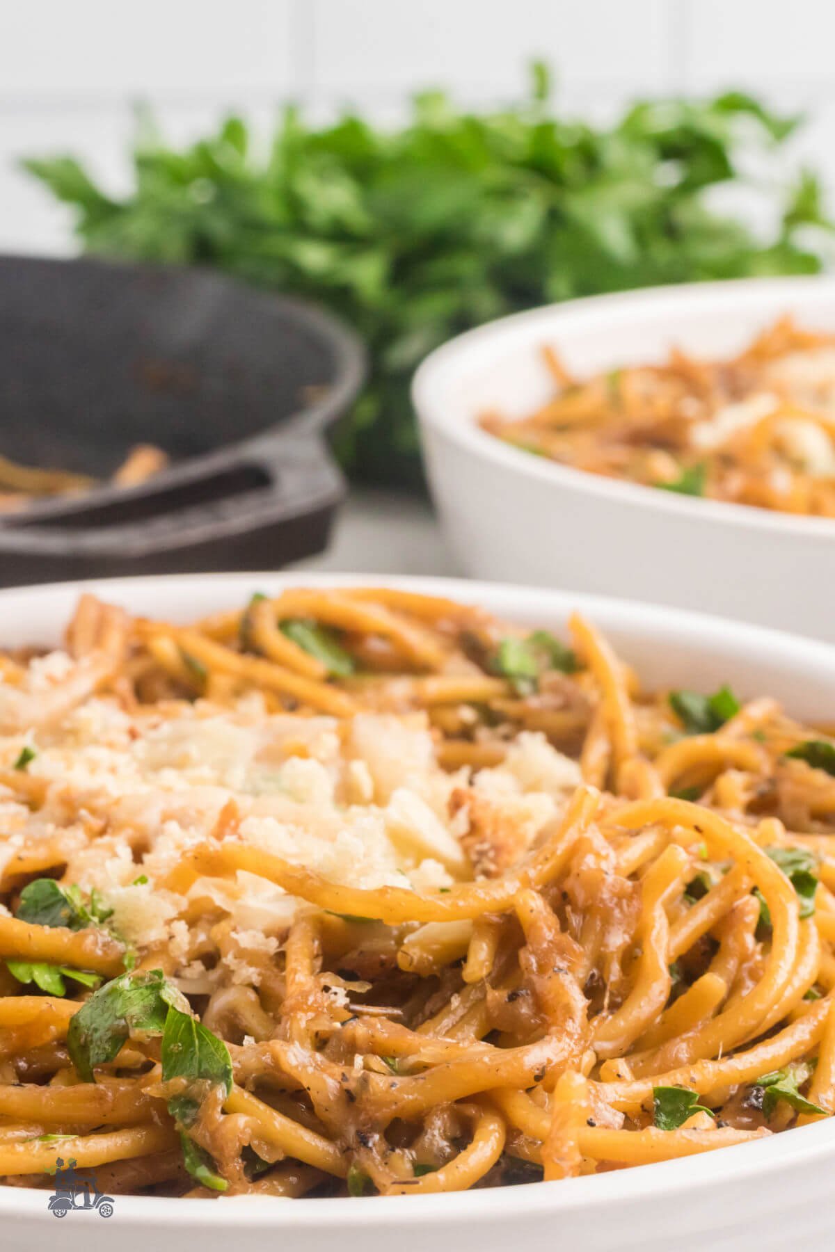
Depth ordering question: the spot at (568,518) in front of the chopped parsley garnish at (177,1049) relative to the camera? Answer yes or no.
No

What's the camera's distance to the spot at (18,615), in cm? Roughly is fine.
Approximately 34 cm.

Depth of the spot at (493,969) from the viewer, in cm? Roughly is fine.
Its depth is about 29 cm.

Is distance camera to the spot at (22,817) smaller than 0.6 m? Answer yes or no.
Yes

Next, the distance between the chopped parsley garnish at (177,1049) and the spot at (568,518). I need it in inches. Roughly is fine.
approx 5 in

